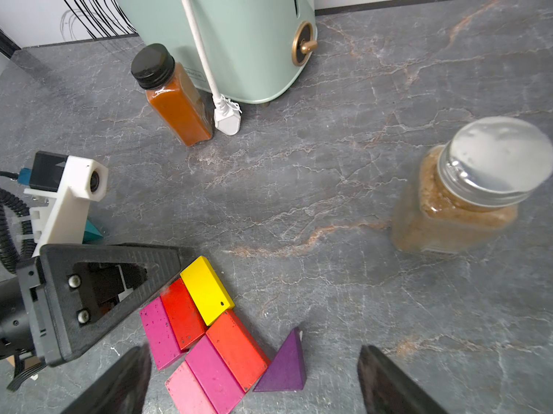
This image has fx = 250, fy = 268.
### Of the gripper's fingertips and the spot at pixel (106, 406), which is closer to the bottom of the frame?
The spot at pixel (106, 406) is nearer the bottom of the frame than the gripper's fingertips.

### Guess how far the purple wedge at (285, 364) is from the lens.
Looks like 20 centimetres.

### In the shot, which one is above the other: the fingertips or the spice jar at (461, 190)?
In the shot, the spice jar at (461, 190) is above the fingertips.

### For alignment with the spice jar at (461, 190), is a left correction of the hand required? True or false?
False

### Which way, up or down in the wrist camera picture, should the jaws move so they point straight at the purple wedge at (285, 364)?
Looks like down.

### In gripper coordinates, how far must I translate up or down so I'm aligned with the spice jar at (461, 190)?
Move 4 centimetres up.

